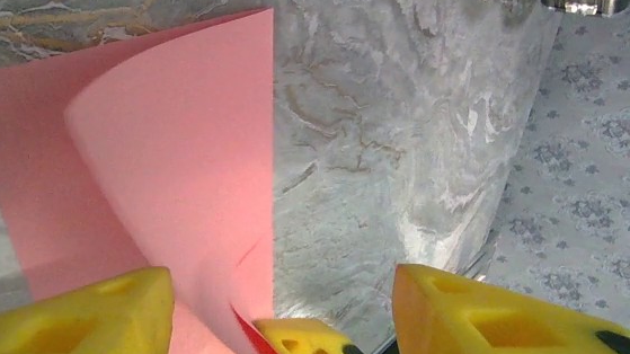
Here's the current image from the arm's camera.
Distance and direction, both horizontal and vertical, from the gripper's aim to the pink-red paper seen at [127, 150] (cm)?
4.6 cm left and 0.8 cm up
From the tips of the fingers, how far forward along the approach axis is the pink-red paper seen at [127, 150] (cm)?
4.6 cm
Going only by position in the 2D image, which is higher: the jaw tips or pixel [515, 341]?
the jaw tips
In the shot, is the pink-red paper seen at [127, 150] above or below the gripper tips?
above
